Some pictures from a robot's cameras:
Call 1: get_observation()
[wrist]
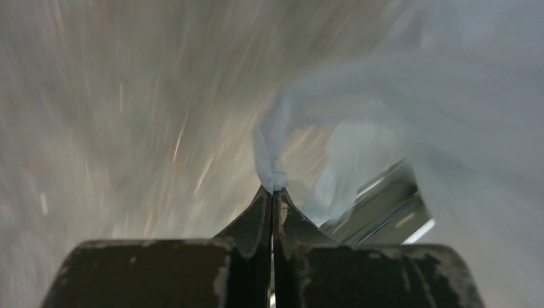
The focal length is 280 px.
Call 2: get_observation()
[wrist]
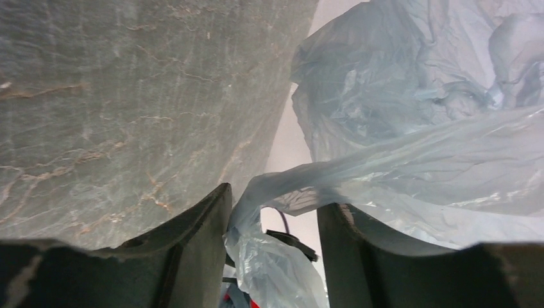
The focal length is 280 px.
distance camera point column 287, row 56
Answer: It's about 19.7 inches away.
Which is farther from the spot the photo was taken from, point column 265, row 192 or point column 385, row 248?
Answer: Point column 265, row 192 lies farther out.
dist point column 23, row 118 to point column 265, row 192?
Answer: Somewhere around 3.8 inches.
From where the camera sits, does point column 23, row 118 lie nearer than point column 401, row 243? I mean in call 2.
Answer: No
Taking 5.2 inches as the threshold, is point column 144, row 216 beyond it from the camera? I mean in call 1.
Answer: Yes
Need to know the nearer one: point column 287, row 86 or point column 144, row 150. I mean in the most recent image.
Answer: Point column 144, row 150 is nearer the lens.
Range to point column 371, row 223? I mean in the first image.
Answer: That's 15.4 inches.
